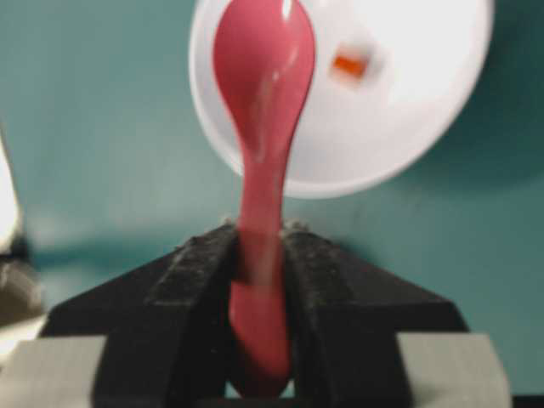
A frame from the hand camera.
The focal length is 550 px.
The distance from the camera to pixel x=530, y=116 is 269 mm.
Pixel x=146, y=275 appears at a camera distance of 106 mm.
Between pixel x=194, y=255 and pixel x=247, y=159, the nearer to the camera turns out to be pixel x=194, y=255.
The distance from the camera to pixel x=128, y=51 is 423 mm.
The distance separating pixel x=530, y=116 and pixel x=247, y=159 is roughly 173 mm.
